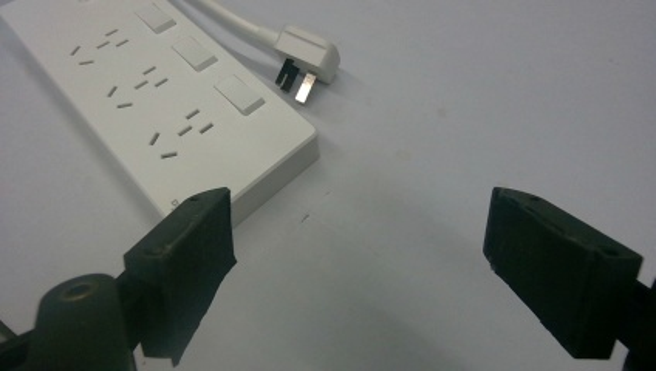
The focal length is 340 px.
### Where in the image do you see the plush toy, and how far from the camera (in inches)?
I can't spot any plush toy.

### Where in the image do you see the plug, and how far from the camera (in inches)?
305,62, 8 inches

